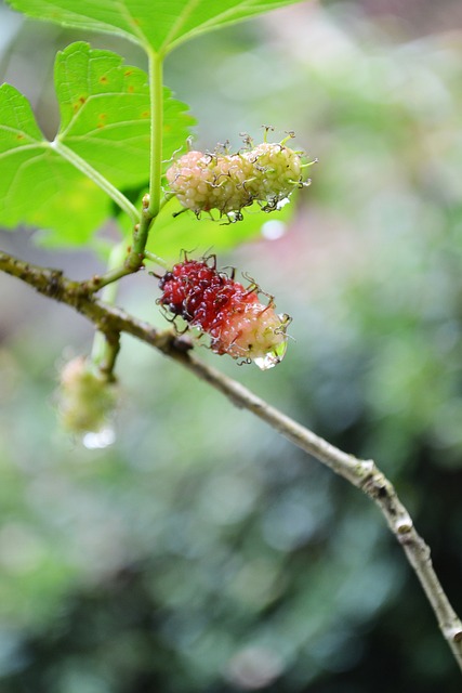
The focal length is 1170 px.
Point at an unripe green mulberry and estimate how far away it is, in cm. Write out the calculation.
Location: (236, 179)
Endpoints: (170, 185), (302, 171)
Apparent size = sqrt((302 - 170)**2 + (185 - 171)**2) = 133 px
Actual size ~ 2.2 cm
Depth = focal length * actual size / apparent size = 1170 * 2.2 / 133 = 19.4 cm
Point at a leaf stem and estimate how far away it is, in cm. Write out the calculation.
Location: (154, 166)
Endpoints: (139, 267), (160, 55)
Apparent size = sqrt((160 - 139)**2 + (267 - 55)**2) = 213 px
Actual size ~ 3.7 cm
Depth = focal length * actual size / apparent size = 1170 * 3.7 / 213 = 20.3 cm
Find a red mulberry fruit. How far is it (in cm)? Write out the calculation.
Location: (225, 313)
Endpoints: (167, 272), (284, 353)
Apparent size = sqrt((284 - 167)**2 + (353 - 272)**2) = 142 px
Actual size ~ 2.5 cm
Depth = focal length * actual size / apparent size = 1170 * 2.5 / 142 = 20.6 cm
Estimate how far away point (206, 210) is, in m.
0.196
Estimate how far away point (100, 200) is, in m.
0.282
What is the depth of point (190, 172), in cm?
19.5
